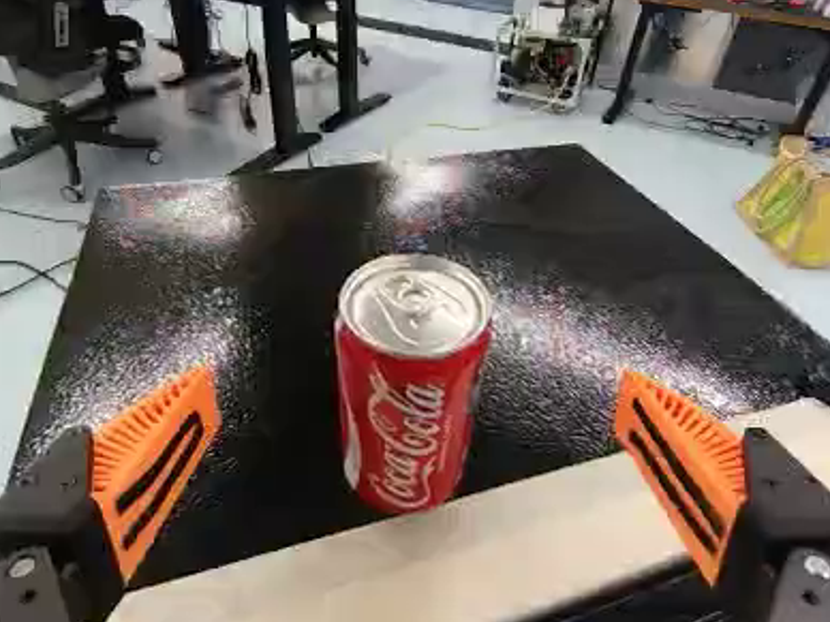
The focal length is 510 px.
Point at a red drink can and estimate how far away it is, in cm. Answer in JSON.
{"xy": [411, 400], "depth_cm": 18.3}
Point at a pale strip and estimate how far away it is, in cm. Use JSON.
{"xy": [351, 597], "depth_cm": 19.9}
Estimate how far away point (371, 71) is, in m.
3.26
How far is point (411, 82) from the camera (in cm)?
314.5
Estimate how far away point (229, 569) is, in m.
0.20
